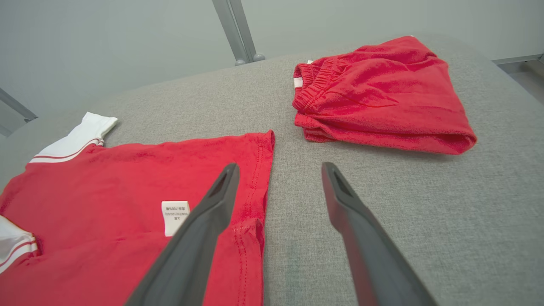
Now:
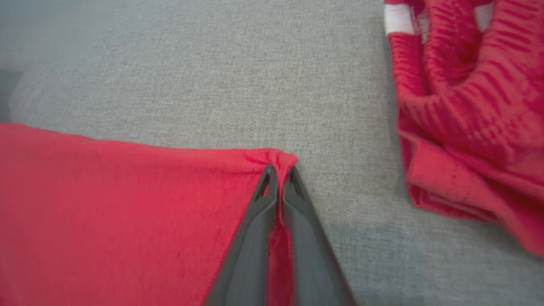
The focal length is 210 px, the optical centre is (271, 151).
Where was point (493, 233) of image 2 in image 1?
[337, 144]
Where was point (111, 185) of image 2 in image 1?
[179, 159]
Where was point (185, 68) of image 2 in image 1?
[210, 112]
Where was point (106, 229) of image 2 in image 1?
[179, 175]
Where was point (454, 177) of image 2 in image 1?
[307, 120]
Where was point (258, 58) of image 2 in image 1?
[244, 104]
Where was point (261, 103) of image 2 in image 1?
[247, 119]
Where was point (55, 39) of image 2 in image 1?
[127, 109]
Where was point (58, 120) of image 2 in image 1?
[141, 142]
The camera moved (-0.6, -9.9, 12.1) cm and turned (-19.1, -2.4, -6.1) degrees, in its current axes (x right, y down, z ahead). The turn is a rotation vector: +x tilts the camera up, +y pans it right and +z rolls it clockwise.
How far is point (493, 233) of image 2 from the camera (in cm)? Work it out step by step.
Match in image 1: (337, 144)
Lens distortion: too large to triangulate
Depth by eye ≈ 7.5 cm
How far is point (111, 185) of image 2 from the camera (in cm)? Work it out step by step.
Match in image 1: (179, 159)
Lens distortion: small
With the camera's turn undone = (179, 159) rotated by (19.1, 2.4, 6.1) degrees = (188, 78)
Shift in y = 78 − 185 = -107 px
Pixels from centre = 78 − 151 = -73 px
Depth = (focal length × move down − pixels from centre × move ahead) / shift = (210 × (-9.9) − (-73) × 12.1) / (-107) = (-2079 − (-883.3)) / (-107) = -1195.7 / (-107) = 11.2 cm
